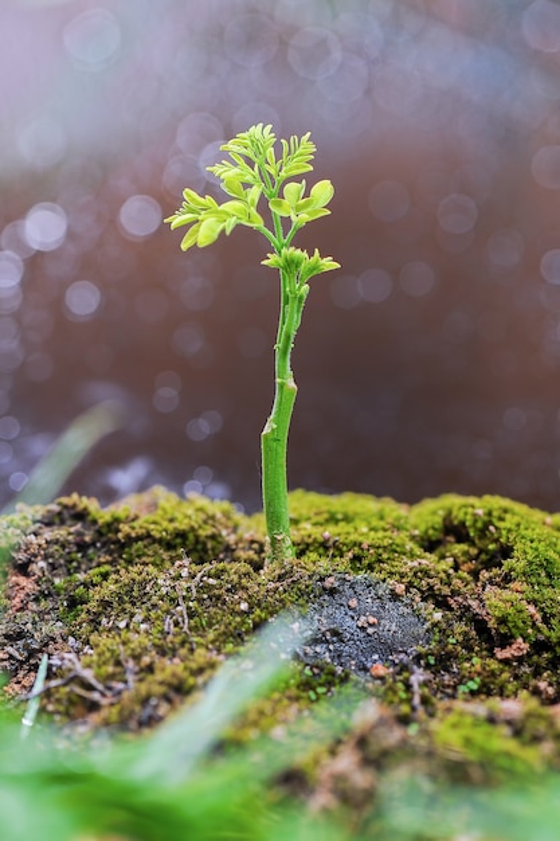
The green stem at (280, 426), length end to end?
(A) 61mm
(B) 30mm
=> A
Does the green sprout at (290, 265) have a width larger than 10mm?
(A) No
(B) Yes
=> B
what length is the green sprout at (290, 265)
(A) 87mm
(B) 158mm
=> A
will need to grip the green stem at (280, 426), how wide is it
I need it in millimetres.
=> 5mm.
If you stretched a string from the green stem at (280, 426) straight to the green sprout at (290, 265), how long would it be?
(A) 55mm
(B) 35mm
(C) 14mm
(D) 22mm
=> B
